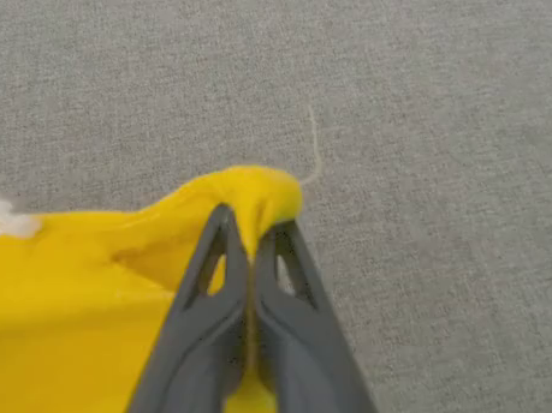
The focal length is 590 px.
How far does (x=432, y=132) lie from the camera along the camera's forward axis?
22.7 centimetres

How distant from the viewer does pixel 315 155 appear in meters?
0.222

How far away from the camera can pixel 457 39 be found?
25.1 centimetres

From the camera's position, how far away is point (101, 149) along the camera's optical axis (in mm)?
225

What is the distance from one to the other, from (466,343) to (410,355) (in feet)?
0.059

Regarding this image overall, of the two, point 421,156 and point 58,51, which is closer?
point 421,156

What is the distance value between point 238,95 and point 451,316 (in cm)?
11.4

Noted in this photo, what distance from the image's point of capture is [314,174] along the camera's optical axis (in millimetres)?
218

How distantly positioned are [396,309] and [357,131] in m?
0.069

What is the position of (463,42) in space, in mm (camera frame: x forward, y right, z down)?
(250, 80, -70)

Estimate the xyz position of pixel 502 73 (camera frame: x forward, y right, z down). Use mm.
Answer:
(242, 93, -55)

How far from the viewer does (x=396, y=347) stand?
19.2cm

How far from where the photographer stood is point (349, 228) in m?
0.209

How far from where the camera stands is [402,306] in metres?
0.197

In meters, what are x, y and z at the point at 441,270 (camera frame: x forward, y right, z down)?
(0.203, 0.055, 0.021)

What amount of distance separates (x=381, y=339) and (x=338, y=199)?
50mm

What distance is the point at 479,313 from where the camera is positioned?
0.197 metres

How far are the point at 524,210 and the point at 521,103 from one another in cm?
4.8

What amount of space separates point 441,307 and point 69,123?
6.10 inches
